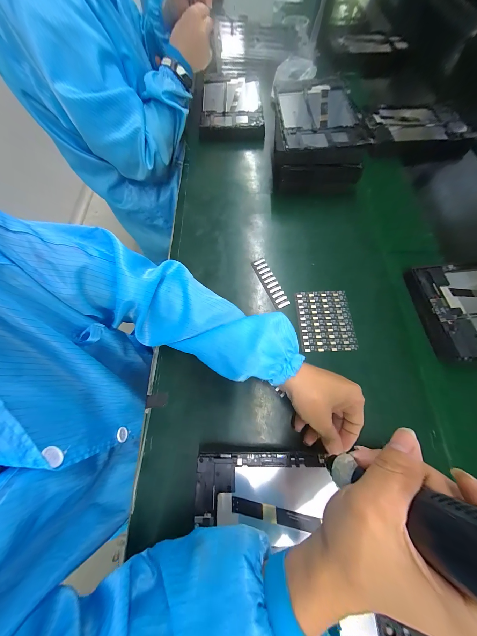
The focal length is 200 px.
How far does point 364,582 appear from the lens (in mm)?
113

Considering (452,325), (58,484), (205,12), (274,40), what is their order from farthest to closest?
(274,40), (205,12), (452,325), (58,484)

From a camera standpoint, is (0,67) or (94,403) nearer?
(94,403)

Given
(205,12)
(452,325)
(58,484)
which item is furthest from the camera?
(205,12)

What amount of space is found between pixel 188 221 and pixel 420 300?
1.395 feet

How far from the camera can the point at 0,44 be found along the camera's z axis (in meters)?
0.310

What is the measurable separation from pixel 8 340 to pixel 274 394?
0.928ft

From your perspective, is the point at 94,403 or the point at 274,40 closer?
the point at 94,403

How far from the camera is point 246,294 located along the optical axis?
1.103ft

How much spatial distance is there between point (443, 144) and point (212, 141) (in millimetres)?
519

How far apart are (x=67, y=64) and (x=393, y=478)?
64.5cm

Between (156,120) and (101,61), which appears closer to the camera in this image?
(101,61)

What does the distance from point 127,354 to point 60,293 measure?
0.139m

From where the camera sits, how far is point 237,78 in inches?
20.25

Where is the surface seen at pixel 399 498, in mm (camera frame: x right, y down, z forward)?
(92, 103, 114)

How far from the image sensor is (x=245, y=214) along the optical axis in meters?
0.397

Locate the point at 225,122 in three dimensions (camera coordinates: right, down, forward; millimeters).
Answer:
(-31, -455, 465)

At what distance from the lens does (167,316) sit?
0.257m

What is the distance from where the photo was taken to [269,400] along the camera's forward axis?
27.7 centimetres

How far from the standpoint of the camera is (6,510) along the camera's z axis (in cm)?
14.3

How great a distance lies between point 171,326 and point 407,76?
3.788ft

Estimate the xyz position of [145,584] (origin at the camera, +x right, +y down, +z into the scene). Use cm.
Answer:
(-9.0, 25.8, 19.4)

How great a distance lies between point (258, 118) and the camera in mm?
455
